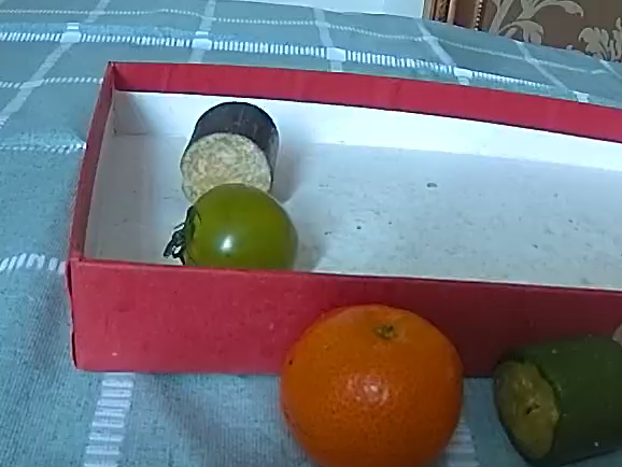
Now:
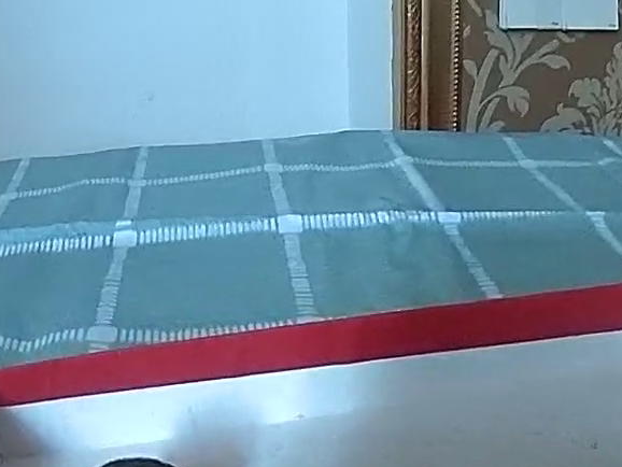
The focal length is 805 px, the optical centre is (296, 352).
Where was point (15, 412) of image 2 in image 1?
[136, 97]
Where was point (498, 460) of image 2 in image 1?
[485, 186]
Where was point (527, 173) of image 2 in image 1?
[530, 65]
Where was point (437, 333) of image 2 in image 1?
[450, 103]
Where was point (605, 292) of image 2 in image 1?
[576, 106]
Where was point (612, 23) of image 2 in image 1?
out of view
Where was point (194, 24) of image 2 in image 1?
out of view
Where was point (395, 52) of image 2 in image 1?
out of view
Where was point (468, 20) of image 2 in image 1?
out of view
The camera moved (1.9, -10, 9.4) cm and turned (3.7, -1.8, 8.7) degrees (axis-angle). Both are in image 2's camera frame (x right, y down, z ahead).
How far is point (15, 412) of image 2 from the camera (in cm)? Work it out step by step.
In image 1: (136, 97)
Lens distortion: too large to triangulate
Depth ≈ 25.7 cm
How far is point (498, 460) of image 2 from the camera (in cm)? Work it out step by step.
In image 1: (485, 186)
Lens distortion: too large to triangulate
Depth ≈ 25.7 cm
